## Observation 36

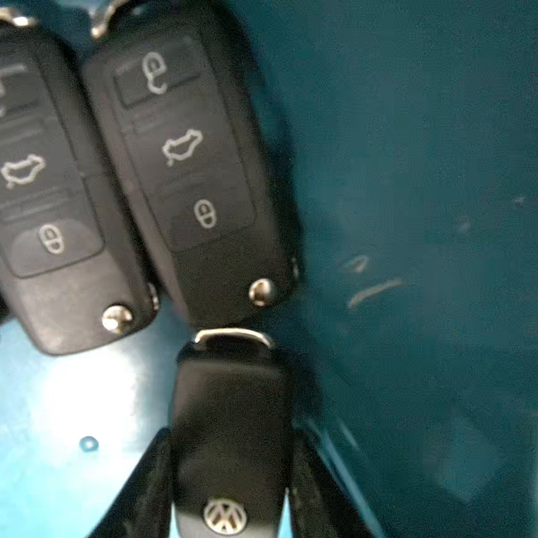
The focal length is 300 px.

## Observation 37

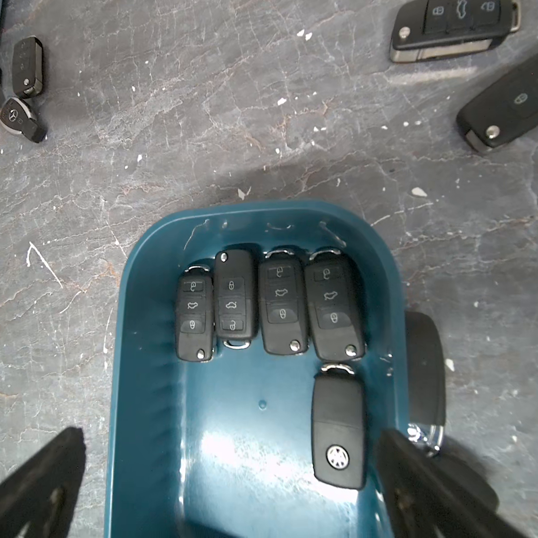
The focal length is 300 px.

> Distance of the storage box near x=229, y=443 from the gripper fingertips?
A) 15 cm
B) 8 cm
A
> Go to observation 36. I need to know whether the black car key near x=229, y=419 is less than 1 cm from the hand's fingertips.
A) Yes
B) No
B
